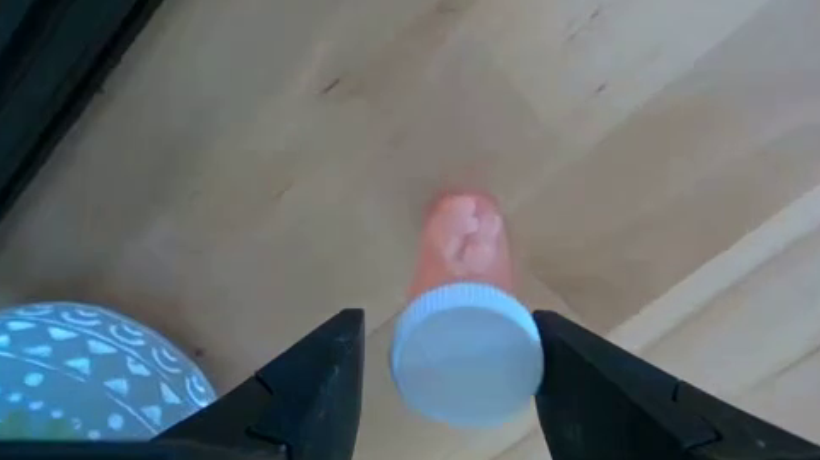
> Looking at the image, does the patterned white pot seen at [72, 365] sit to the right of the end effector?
no
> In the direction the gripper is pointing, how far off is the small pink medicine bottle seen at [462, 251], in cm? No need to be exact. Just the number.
3
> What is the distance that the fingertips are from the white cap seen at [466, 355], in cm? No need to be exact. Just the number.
2
